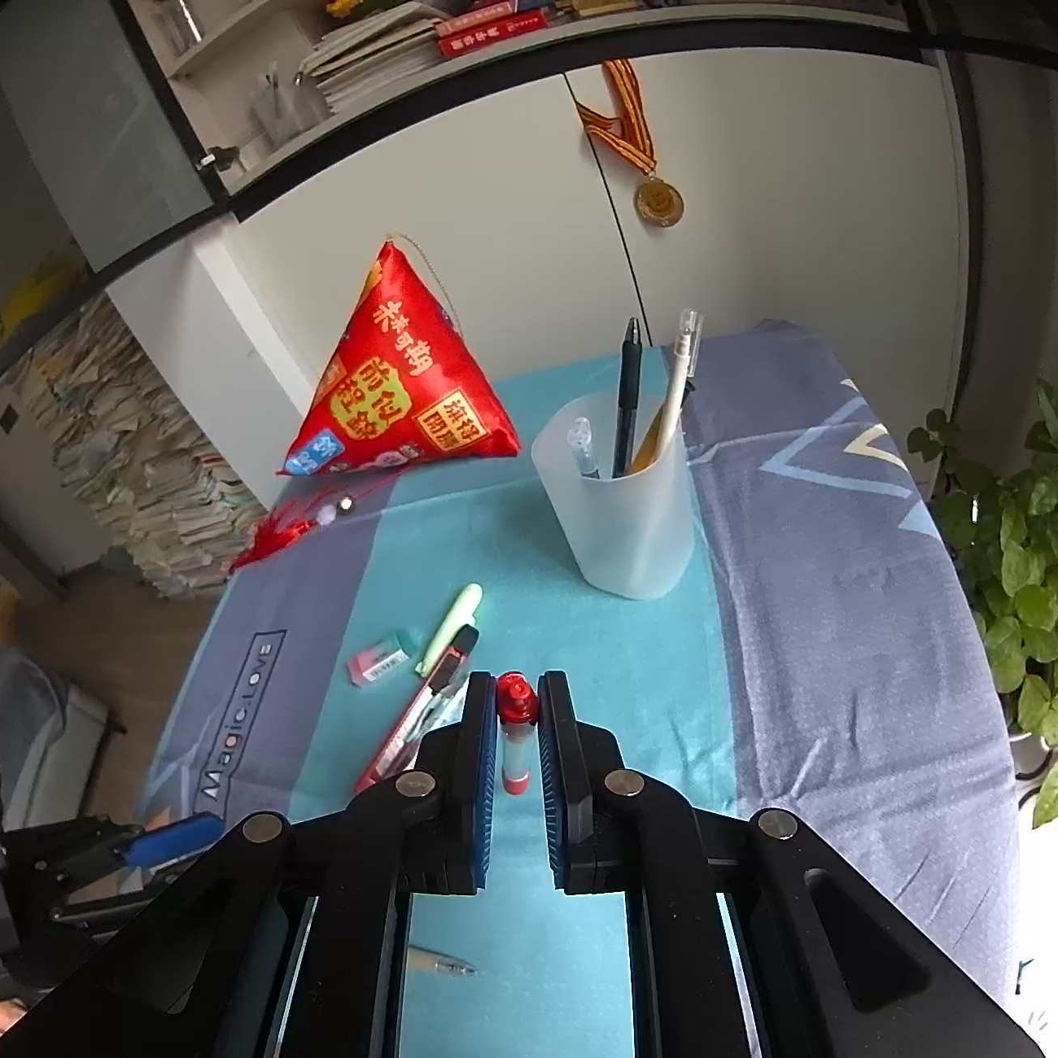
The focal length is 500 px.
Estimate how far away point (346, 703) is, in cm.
30.3
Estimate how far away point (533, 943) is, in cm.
17.6
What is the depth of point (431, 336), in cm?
37.2
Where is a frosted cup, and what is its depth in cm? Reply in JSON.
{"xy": [630, 531], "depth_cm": 23.9}
